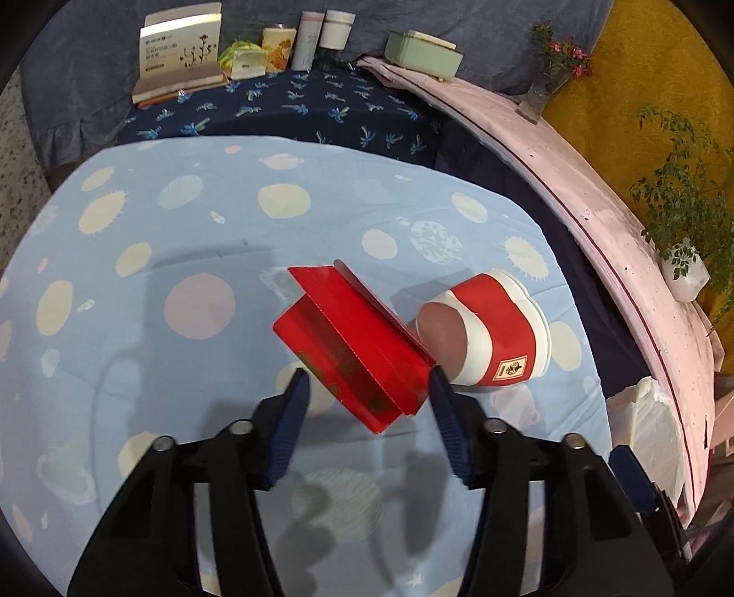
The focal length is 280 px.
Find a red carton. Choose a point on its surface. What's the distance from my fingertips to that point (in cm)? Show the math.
Where the fingertips would meet: pixel (367, 372), depth ≈ 13.1 cm
Red carton: pixel (396, 365), depth ≈ 13.2 cm
Forward = object depth − fingertip depth = 13.2 − 13.1 = 0.1 cm
Right of the fingertips ≈ 1.4 cm
Down from the fingertips ≈ -0.3 cm
Total distance = √(forward² + right² + down²) = √(0.1² + 1.4² + (-0.3)²) = 1.4 cm
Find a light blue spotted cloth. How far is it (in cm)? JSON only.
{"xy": [146, 289], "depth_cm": 14.9}
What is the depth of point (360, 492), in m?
0.12
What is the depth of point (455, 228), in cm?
26.2
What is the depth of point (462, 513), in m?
0.13
